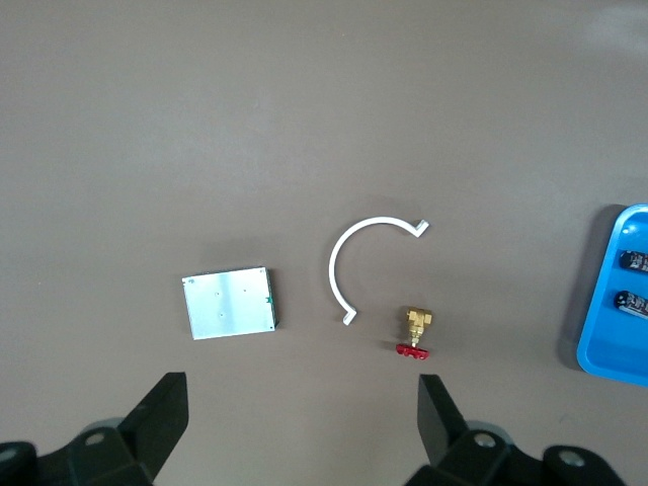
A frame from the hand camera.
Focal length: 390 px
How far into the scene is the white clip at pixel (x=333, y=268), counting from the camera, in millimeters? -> Approximately 601 millimeters.
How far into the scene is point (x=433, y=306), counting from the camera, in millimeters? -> Approximately 619 millimeters.
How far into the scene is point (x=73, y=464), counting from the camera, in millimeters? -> Approximately 95 millimeters.
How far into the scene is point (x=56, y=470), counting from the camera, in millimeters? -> Approximately 100 millimeters.
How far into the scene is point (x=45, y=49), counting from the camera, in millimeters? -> Approximately 601 millimeters.
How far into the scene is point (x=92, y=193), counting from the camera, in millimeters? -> Approximately 623 millimeters.
